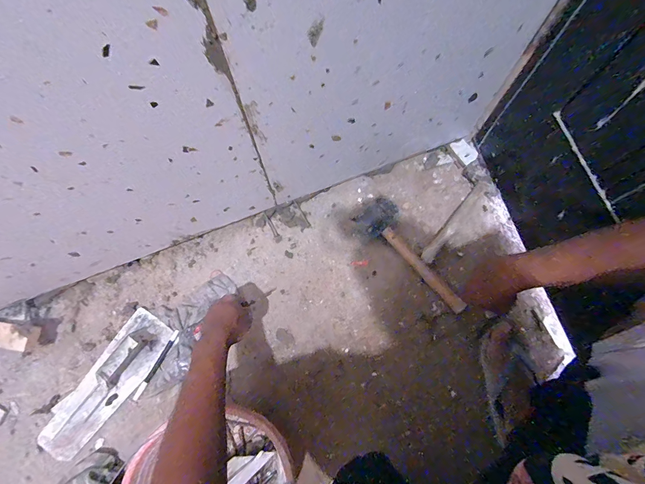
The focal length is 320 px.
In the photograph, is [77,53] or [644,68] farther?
[644,68]

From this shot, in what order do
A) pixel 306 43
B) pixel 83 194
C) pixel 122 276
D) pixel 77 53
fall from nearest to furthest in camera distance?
pixel 77 53
pixel 306 43
pixel 83 194
pixel 122 276

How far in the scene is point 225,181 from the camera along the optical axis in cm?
57.0

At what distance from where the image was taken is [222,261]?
2.438 feet

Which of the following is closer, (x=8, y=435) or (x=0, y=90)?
(x=0, y=90)

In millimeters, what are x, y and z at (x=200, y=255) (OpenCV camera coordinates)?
(-286, 33, 747)

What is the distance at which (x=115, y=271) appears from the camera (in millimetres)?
730

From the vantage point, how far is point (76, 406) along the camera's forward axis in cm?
63.6

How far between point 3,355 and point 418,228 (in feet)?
3.118

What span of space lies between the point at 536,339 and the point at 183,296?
76.7cm

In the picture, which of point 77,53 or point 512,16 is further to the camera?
point 512,16

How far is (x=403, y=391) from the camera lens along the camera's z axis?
0.637m

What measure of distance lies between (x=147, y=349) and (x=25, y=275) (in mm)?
257

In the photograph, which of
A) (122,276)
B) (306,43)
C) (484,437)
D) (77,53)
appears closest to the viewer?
(77,53)

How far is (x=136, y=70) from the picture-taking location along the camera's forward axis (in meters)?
0.336

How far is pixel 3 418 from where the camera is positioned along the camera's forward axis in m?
0.655

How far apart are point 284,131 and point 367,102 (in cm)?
14.8

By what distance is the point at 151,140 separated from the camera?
42.5 centimetres

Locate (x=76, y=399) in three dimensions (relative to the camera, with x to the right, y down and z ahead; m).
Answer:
(-0.493, 0.316, 0.639)

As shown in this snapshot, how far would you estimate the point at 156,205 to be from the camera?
0.563 metres

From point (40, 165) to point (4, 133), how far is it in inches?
2.36

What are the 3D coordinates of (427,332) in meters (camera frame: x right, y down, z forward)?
(0.227, 0.196, 0.680)

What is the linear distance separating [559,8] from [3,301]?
45.22 inches
